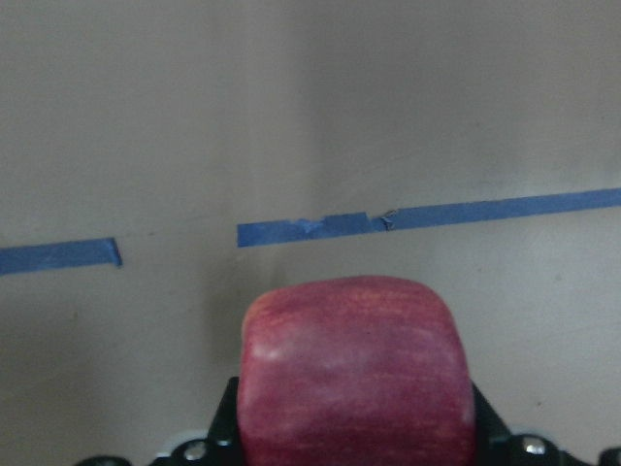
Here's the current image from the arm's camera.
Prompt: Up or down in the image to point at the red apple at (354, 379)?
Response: Up, in its own frame.

